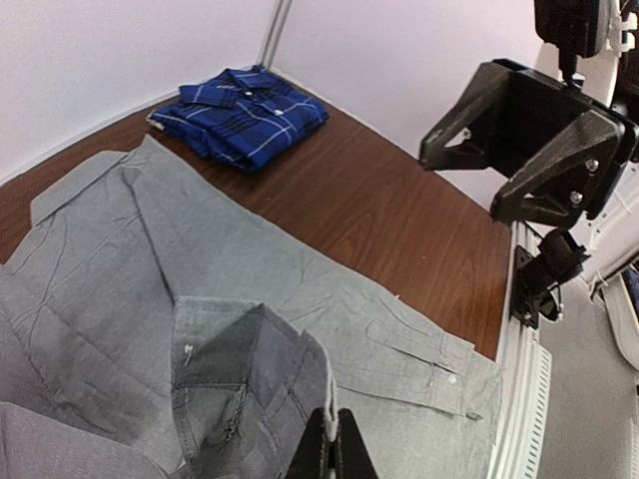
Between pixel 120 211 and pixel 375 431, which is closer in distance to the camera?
pixel 375 431

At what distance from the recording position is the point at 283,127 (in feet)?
1.688

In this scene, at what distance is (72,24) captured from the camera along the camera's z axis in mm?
290

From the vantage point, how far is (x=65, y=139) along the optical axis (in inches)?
15.60

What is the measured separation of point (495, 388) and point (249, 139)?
0.503 metres

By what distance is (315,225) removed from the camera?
1.528 ft

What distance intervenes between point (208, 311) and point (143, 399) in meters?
0.182

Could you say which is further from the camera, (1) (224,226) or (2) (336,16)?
(2) (336,16)

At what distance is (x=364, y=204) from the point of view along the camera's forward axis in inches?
20.96

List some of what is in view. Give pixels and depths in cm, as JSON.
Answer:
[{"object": "dark blue plaid shirt", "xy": [241, 114], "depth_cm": 50.9}]

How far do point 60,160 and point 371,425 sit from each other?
0.535m

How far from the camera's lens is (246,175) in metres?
0.477

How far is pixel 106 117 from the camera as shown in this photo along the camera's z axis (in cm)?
45.6

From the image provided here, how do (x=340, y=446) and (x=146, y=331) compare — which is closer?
(x=340, y=446)

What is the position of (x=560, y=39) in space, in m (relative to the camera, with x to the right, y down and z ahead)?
(0.113, -0.102, 0.114)

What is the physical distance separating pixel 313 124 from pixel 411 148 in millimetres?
248

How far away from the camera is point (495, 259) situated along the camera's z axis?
22.83 inches

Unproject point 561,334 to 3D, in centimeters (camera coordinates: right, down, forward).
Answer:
(44.6, 16.3, 52.2)
